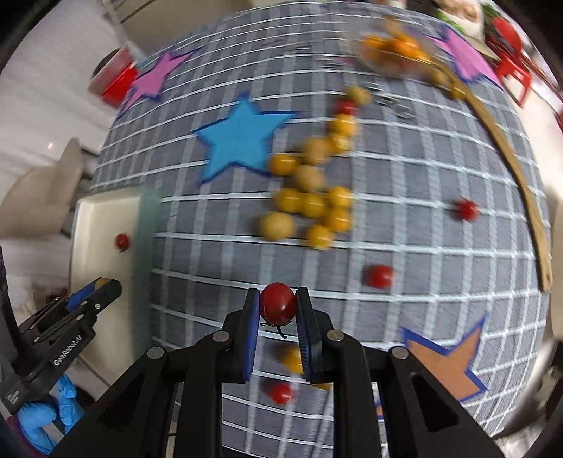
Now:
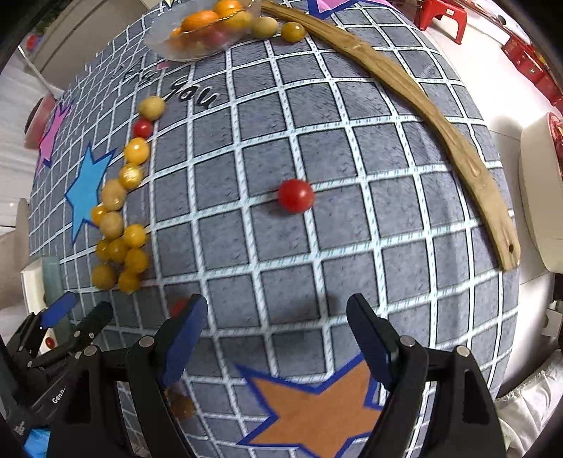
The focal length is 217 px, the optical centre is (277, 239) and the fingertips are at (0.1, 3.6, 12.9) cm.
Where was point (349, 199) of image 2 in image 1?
[487, 223]
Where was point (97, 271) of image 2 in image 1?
[278, 220]
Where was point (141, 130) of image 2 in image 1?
[345, 109]
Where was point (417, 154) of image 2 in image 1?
[515, 207]
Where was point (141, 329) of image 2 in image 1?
[311, 289]
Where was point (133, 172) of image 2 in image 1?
[346, 141]
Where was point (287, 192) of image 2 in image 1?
[469, 207]
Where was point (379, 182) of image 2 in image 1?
[500, 218]
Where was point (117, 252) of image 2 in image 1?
[316, 206]
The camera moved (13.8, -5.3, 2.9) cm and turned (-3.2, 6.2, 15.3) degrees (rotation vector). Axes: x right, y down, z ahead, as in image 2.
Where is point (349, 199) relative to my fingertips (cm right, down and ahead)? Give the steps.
Same point in image 1: (487, 223)
Lens distortion: too large to triangulate
Depth by eye ≈ 13.0 cm
Right of the camera ≈ 4.5 cm
Down from the camera ≈ -2.5 cm
Offset = (right, down, depth) − fingertips = (4.5, -2.5, 13.0) − (0.1, 3.6, 12.9) = (4.4, -6.1, 0.1) cm
Between the fingers? no
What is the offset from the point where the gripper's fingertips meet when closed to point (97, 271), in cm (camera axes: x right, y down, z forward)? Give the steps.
Same point in image 1: (278, 220)
Lens distortion: too large to triangulate
Depth by eye ≈ 14.6 cm
Right of the camera ≈ -16.4 cm
Down from the camera ≈ 2.9 cm
Offset = (right, down, depth) − fingertips = (-16.4, 2.9, 14.6) − (0.1, 3.6, 12.9) = (-16.5, -0.7, 1.7) cm
Between the fingers? no
